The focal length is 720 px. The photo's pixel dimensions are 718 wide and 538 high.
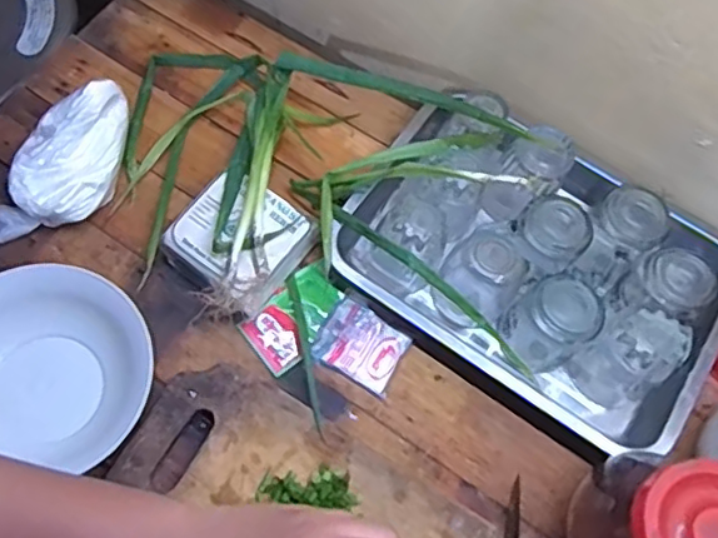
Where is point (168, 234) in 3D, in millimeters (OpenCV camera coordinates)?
(-185, -33, 677)

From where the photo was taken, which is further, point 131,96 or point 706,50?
point 131,96

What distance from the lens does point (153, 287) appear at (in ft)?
2.27

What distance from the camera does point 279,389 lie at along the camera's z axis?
0.66 meters

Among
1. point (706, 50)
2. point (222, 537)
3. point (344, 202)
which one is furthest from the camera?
point (344, 202)

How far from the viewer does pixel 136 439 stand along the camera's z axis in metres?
0.61

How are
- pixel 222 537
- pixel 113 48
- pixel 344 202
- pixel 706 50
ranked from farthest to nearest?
pixel 113 48
pixel 344 202
pixel 706 50
pixel 222 537

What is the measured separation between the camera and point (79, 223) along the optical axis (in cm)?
69.7

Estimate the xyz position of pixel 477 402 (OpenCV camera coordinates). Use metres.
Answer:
(0.104, 0.121, 0.698)

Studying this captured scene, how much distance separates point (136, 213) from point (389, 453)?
1.118 feet

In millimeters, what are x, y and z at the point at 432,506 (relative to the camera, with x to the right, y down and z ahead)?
(57, 197, 635)

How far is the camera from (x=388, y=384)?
2.248ft

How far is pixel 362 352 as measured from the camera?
0.69 m

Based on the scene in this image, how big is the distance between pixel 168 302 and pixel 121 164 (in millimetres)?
156

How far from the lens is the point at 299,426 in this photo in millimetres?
645

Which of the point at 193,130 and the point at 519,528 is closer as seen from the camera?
the point at 519,528

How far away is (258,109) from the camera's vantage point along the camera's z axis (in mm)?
736

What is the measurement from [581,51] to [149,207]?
0.44m

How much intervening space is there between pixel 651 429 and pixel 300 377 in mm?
310

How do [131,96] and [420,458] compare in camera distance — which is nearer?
[420,458]

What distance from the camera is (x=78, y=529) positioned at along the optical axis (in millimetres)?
396

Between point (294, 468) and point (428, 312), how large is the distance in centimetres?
20.6

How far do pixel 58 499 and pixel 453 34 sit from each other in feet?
1.90
